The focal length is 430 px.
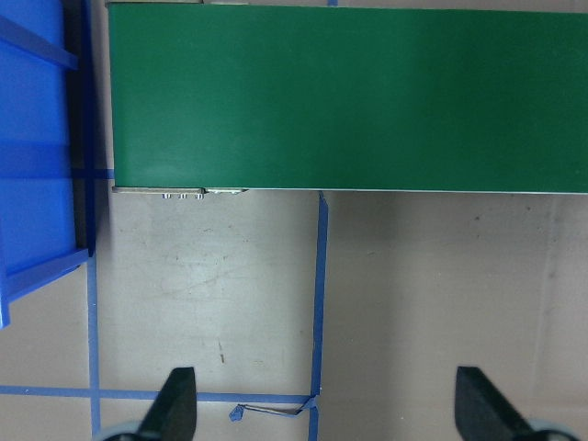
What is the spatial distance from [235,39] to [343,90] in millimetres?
98

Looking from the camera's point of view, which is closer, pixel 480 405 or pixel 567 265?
pixel 480 405

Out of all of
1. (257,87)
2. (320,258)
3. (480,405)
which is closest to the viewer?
(480,405)

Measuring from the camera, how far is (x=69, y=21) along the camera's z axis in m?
0.413

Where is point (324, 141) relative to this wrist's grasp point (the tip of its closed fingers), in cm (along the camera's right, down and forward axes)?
(1.2, -12.6, 20.3)

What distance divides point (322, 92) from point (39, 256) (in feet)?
0.925

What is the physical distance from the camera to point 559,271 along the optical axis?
45.2cm

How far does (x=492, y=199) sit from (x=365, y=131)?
0.567 feet

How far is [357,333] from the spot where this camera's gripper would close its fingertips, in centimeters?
30.9

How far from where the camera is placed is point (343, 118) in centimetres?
36.1

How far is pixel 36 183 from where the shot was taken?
1.203 feet

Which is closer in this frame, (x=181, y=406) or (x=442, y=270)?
(x=181, y=406)

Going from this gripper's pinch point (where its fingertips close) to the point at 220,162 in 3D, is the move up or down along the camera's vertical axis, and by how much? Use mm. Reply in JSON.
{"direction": "up", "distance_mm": 109}

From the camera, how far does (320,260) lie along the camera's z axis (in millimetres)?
447

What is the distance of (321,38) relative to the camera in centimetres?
35.3

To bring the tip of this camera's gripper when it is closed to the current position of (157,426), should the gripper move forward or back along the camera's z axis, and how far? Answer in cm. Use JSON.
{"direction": "back", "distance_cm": 5.0}

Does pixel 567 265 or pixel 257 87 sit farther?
pixel 567 265

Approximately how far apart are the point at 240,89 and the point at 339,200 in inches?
5.96

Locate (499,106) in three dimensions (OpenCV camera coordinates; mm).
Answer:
(172, -99, 361)

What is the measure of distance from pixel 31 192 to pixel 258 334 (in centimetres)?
25.4

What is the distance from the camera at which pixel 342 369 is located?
463 millimetres

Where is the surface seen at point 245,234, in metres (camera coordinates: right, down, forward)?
(-0.053, 0.013, 0.443)

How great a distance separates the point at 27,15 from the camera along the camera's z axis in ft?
1.125

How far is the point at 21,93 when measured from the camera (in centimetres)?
34.2

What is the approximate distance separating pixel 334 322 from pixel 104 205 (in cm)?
27.0

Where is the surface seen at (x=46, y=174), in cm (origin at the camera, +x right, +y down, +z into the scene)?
(-22.4, -4.3, 38.2)

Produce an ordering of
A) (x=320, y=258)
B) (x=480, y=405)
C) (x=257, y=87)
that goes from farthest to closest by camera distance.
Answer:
(x=320, y=258), (x=257, y=87), (x=480, y=405)
